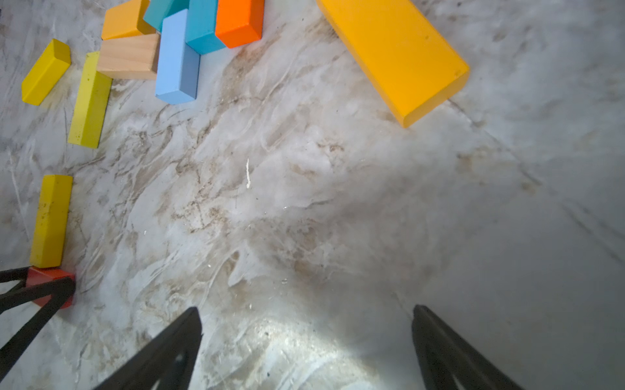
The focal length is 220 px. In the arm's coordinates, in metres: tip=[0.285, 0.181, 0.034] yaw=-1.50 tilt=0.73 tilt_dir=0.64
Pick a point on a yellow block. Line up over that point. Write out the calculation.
Yellow block: at (50, 219)
Where the gripper would land: (327, 303)
Offset right in the image ~ -0.292 m
Offset up in the image ~ 0.040 m
Image right, in the arm's axes = (cos(yaw), sin(yaw)) = (cos(-1.50), sin(-1.50)) = (0.071, -0.997)
Image up, in the arm's axes = (-sin(yaw), cos(yaw)) = (0.997, 0.071)
Move = offset right * image right + offset up * image up = -0.292 * (0.071, -0.997) + 0.040 * (0.997, 0.071) = (0.019, 0.294) m
New position = tip + move = (0.285, 0.181) + (0.019, 0.294) = (0.304, 0.475) m
Length of the move = sqrt(0.019**2 + 0.294**2) = 0.295 m
Lined up already (within 0.02 m)? 0.295 >= 0.02, so no
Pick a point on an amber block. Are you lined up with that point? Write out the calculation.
Amber block: at (395, 57)
Where the gripper would land: (327, 303)
Offset right in the image ~ 0.039 m
Offset up in the image ~ 0.108 m
Image right, in the arm's axes = (cos(yaw), sin(yaw)) = (cos(-1.50), sin(-1.50)) = (0.071, -0.997)
Image up, in the arm's axes = (-sin(yaw), cos(yaw)) = (0.997, 0.071)
Move = offset right * image right + offset up * image up = 0.039 * (0.071, -0.997) + 0.108 * (0.997, 0.071) = (0.110, -0.031) m
New position = tip + move = (0.285, 0.181) + (0.110, -0.031) = (0.395, 0.150) m
Length of the move = sqrt(0.110**2 + (-0.031)**2) = 0.114 m
Lined up (within 0.02 m)? 0.114 >= 0.02, so no
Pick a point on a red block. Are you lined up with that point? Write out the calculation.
Red block: at (49, 276)
Where the gripper would land: (327, 303)
Offset right in the image ~ -0.270 m
Offset up in the image ~ -0.010 m (measured parallel to the ground, though from here the point appears above the landing spot)
Image right, in the arm's axes = (cos(yaw), sin(yaw)) = (cos(-1.50), sin(-1.50)) = (0.071, -0.997)
Image up, in the arm's axes = (-sin(yaw), cos(yaw)) = (0.997, 0.071)
Move = offset right * image right + offset up * image up = -0.270 * (0.071, -0.997) + (-0.010) * (0.997, 0.071) = (-0.029, 0.268) m
New position = tip + move = (0.285, 0.181) + (-0.029, 0.268) = (0.256, 0.449) m
Length of the move = sqrt((-0.029)**2 + 0.268**2) = 0.270 m
Lined up (within 0.02 m)? 0.270 >= 0.02, so no
